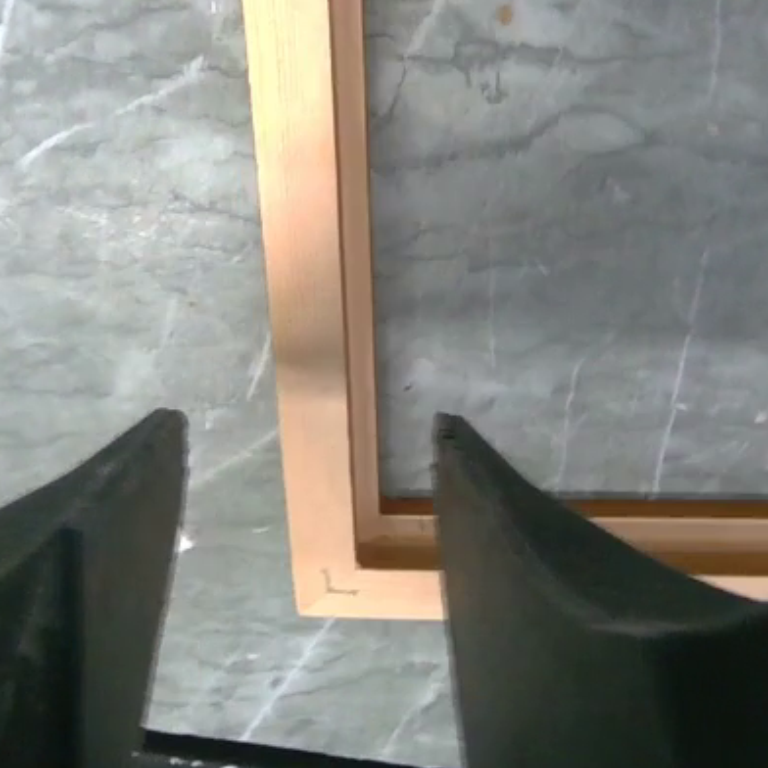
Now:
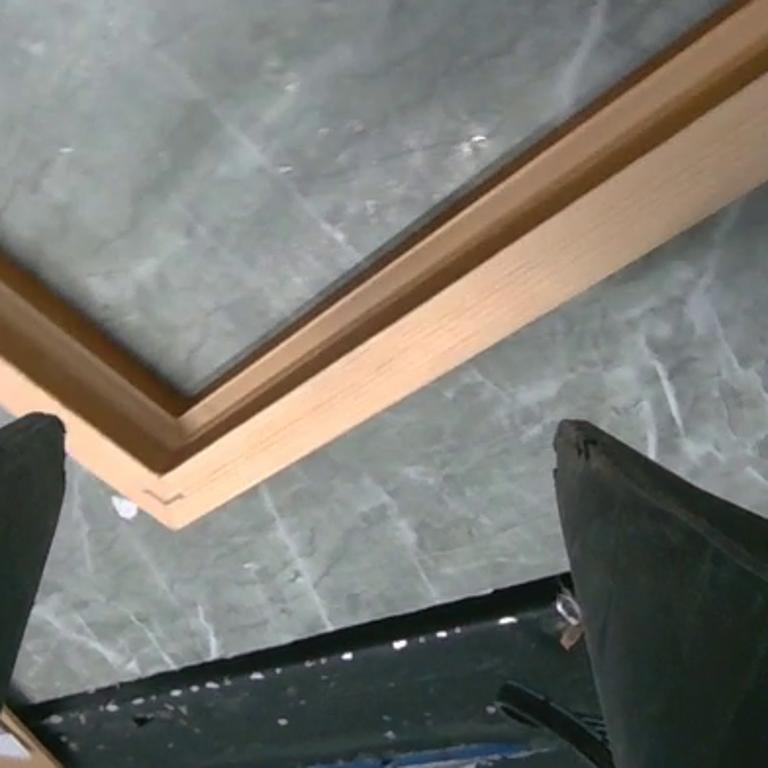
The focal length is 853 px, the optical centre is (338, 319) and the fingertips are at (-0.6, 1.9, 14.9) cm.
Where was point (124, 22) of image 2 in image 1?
[704, 238]
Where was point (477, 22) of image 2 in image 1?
out of view
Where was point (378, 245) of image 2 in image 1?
[677, 491]
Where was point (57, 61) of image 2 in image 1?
[623, 217]
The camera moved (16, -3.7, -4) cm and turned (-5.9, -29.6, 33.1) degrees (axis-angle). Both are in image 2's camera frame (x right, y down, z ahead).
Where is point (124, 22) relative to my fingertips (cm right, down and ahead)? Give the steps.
In image 1: (704, 238)
Lens distortion: small
Corrected for the turn = (704, 238) rotated by (5.9, 29.6, -33.1) degrees = (1231, -361)
Parallax in x = 1231 - 124 = 1107 px
Pixels from centre = 1231 - 338 = 893 px
Depth = (focal length * move right - pixels from centre * move ahead) / parallax = (853 * 16 - 893 * (-4)) / 1107 = (13648 - (-3572)) / 1107 = 17220 / 1107 = 15.6 cm
Right of the camera = (x - centre x) * depth / focal length = (124 - 338) * 15.6 / 853 = -3.9 cm
Down from the camera = (y - centre y) * depth / focal length = (22 - 319) * 15.6 / 853 = -5.4 cm
Offset = (right, down, depth) - fingertips = (-3.9, -5.4, 15.6) - (-0.6, 1.9, 14.9) = (-3.3, -7.3, 0.7) cm
Between the fingers? no
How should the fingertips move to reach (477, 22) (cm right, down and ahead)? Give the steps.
In image 1: out of view, so can't triangulate
Depth by eye: about 14.1 cm
Right of the camera = (x - centre x) * depth / focal length = (477 - 338) * 14.1 / 853 = 2.3 cm
Down from the camera = (y - centre y) * depth / focal length = (22 - 319) * 14.1 / 853 = -4.9 cm
Offset = (right, down, depth) - fingertips = (2.3, -4.9, 14.1) - (-0.6, 1.9, 14.9) = (2.9, -6.8, -0.8) cm
Between the fingers? no
